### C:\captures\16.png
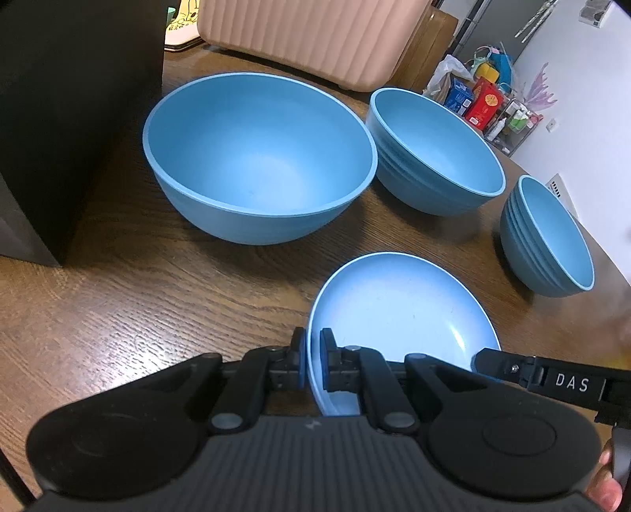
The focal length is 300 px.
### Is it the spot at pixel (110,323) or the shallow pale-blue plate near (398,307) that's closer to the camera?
the spot at pixel (110,323)

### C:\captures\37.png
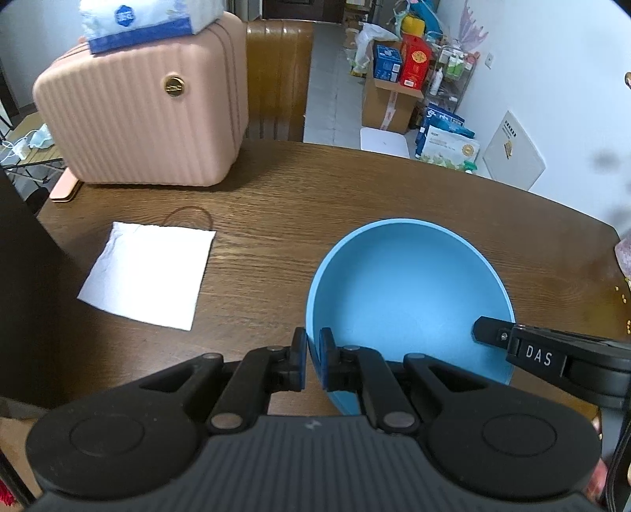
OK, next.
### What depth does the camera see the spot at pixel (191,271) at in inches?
13.3 inches

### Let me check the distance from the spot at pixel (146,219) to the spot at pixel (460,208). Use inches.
19.2 inches

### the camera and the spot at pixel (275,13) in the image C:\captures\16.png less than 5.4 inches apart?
no

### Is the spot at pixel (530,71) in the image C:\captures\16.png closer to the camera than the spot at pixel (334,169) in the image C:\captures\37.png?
no

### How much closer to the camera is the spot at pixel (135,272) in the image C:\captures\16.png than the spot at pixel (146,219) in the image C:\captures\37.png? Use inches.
8.0 inches

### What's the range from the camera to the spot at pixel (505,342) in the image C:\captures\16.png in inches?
9.0 inches

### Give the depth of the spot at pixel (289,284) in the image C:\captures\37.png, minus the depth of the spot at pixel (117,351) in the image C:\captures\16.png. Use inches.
7.9 inches

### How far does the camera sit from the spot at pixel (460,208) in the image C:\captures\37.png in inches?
17.2 inches

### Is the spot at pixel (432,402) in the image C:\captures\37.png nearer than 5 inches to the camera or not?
yes

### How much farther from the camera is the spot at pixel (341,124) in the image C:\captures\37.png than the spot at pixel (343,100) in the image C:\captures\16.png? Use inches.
55.3 inches

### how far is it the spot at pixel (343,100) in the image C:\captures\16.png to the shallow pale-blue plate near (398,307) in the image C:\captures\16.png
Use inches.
11.7 inches

